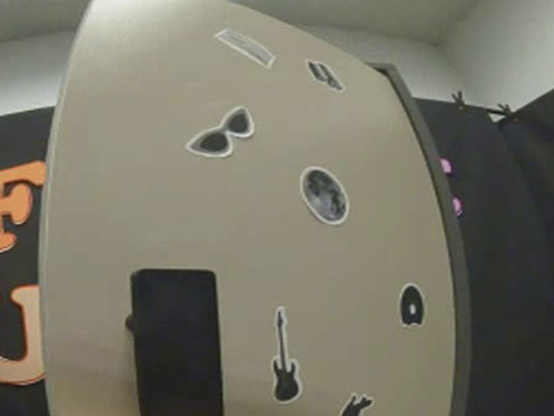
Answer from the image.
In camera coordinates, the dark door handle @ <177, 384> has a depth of 10.2 cm.
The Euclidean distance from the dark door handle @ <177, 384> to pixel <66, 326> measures 4.1 cm.
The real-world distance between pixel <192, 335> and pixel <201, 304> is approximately 1.1 cm.
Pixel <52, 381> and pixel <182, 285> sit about 5.4 cm from each other.
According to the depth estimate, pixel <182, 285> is 11.2 cm from the camera.
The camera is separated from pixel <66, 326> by 10.4 cm.
